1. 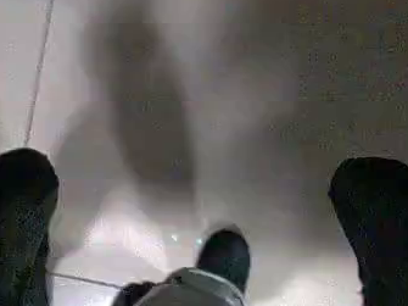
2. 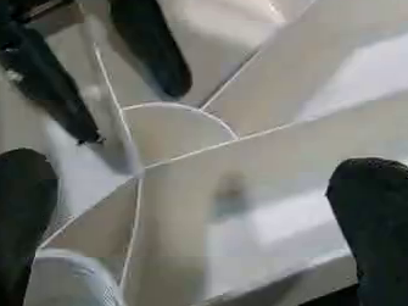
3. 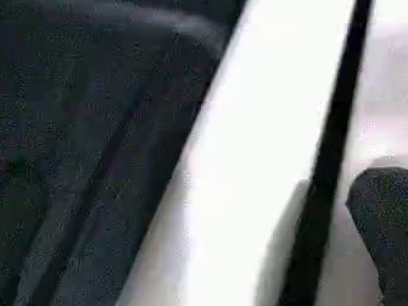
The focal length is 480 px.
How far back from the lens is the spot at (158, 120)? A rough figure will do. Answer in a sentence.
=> The depth is 0.18 m.
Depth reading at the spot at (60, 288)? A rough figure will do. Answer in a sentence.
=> It's roughly 0.16 m from the lens.
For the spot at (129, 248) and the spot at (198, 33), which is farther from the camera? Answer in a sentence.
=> The spot at (198, 33) lies farther out.
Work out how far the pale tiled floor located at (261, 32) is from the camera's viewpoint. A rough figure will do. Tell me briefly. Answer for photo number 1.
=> Around 0.63 m.
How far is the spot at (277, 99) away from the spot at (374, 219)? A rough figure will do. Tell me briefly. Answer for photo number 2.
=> About 0.16 m, straight-line.
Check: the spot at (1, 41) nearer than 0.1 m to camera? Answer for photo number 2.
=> No
